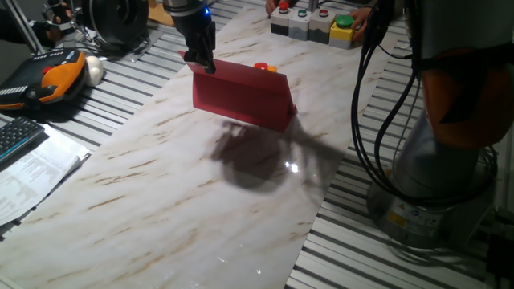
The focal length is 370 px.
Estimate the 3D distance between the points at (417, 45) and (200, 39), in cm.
42.5
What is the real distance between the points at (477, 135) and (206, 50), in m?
0.528
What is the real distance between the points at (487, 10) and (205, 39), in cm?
50.4
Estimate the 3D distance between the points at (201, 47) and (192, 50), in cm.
2.8
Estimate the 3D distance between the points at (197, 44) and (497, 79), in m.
0.527
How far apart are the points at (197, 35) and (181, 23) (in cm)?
4.4
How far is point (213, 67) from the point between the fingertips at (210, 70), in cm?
1.0
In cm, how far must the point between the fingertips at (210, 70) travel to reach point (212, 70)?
1.9
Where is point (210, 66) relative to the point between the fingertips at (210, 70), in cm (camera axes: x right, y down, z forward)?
0.3, -0.4, -2.7
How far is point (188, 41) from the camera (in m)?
0.748
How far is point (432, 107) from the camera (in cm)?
52.3
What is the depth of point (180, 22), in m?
0.715
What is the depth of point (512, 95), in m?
0.479
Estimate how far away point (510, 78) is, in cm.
47.1
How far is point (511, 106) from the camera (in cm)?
48.4
